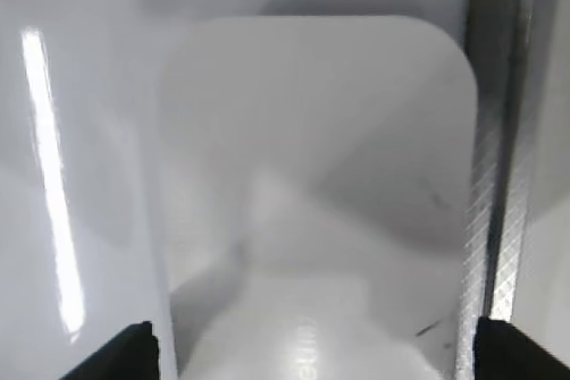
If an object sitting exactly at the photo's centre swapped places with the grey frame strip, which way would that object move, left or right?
right

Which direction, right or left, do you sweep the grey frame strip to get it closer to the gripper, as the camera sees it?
left

